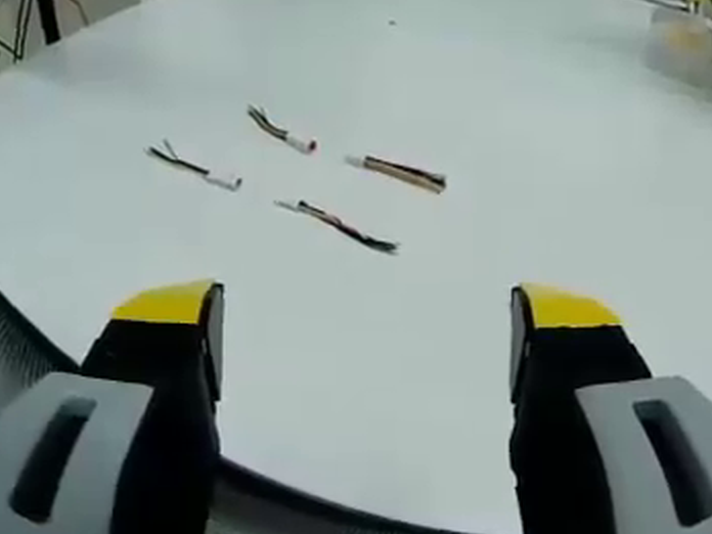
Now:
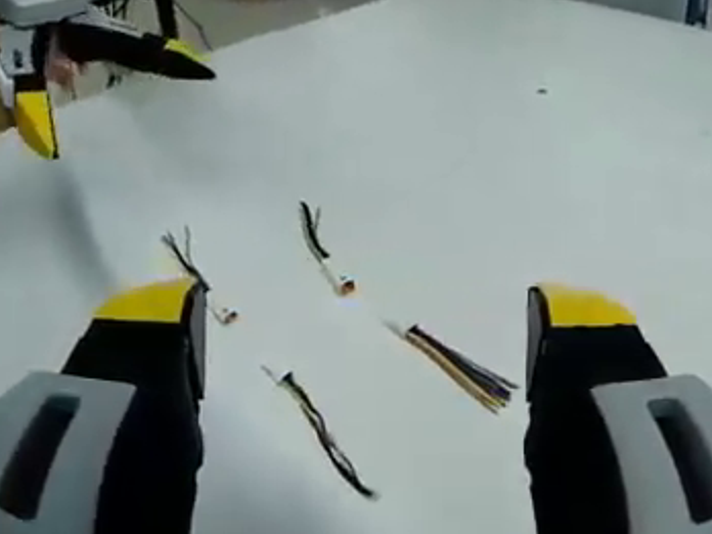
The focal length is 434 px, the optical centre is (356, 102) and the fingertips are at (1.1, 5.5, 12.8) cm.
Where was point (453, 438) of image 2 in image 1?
[424, 210]
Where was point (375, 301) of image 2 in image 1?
[333, 151]
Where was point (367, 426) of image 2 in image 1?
[367, 216]
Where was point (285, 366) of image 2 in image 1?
[296, 198]
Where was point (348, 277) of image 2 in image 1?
[312, 138]
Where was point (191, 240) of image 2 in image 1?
[172, 147]
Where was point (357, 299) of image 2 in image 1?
[318, 154]
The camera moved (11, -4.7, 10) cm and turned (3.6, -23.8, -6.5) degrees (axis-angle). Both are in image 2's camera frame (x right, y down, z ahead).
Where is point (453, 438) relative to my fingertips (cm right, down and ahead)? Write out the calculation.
Match in image 1: (424, 210)
Lens distortion: too large to triangulate
Depth by eye: about 14.9 cm
Right of the camera: about 4.4 cm
Down from the camera: about 15.2 cm
Offset = (right, down, depth) - fingertips = (4.4, 15.2, 14.9) - (1.1, 5.5, 12.8) = (3.3, 9.7, 2.1) cm
Between the fingers? no
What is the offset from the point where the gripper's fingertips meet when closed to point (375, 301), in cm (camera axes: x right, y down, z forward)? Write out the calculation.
Match in image 1: (333, 151)
Lens distortion: significant, but it mostly cancels in the depth
With the camera's turn undone = (333, 151) rotated by (-3.6, 23.8, 6.5) degrees = (513, 191)
Parallax in x = 513 - 375 = 138 px
Pixels from centre = 513 - 356 = 157 px
Depth = (focal length * move right - pixels from centre * move ahead) / parallax = (434 * 11 - 157 * 10) / 138 = (4774 - 1570) / 138 = 3204 / 138 = 23.2 cm
Right of the camera: about 1.1 cm
Down from the camera: about 11.5 cm
Offset = (right, down, depth) - fingertips = (1.1, 11.5, 23.2) - (1.1, 5.5, 12.8) = (0.0, 6.0, 10.4) cm
Between the fingers? no
